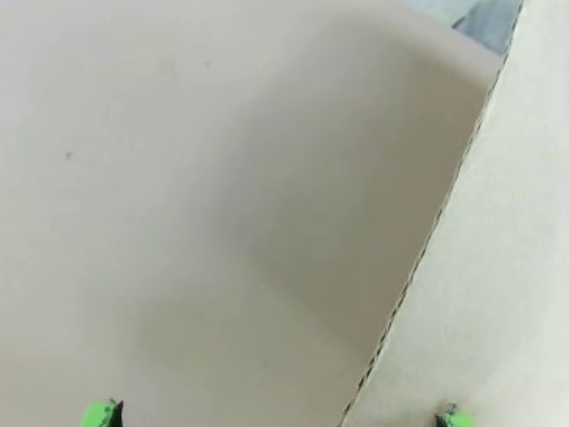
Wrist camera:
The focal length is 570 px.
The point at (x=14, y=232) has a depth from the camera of 0.274 m.
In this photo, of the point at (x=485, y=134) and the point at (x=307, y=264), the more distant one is the point at (x=307, y=264).
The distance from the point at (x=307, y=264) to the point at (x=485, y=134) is 0.160 m.
